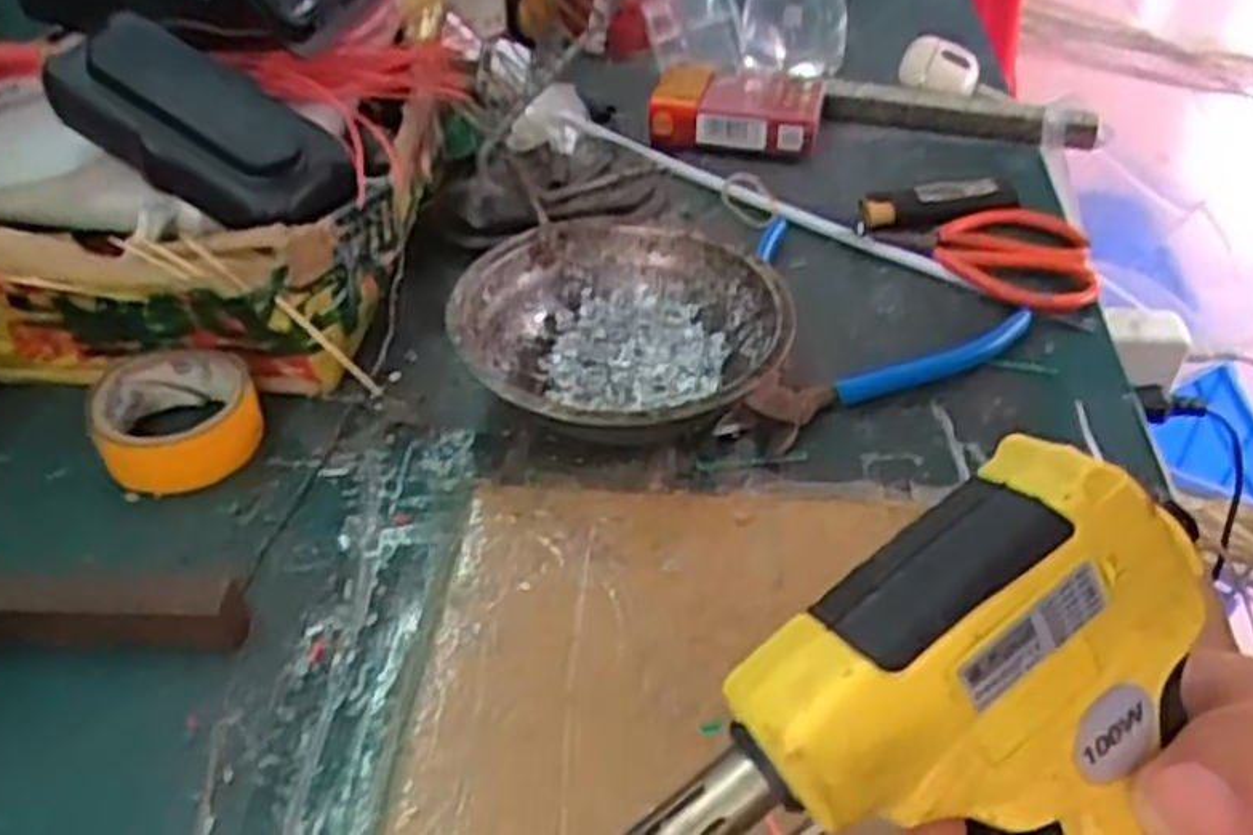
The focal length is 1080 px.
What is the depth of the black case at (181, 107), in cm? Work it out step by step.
Edge pixels: (75, 47), (322, 217)
Actual size ≈ 11.1 cm
Size in the image = sqrt((322 - 75)^2 + (217 - 47)^2) = 300 px
Distance = focal length * actual size / size in the image = 1080 * 11.1 / 300 = 40.0 cm
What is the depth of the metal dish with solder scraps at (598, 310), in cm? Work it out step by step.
Edge pixels: (444, 324), (794, 324)
Actual size ≈ 13.7 cm
Size in the image = 794 - 444 = 350 px
Distance = focal length * actual size / size in the image = 1080 * 13.7 / 350 = 42.3 cm
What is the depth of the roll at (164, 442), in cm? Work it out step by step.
Edge pixels: (87, 423), (265, 423)
Actual size ≈ 6.5 cm
Size in the image = 265 - 87 = 178 px
Distance = focal length * actual size / size in the image = 1080 * 6.5 / 178 = 39.4 cm
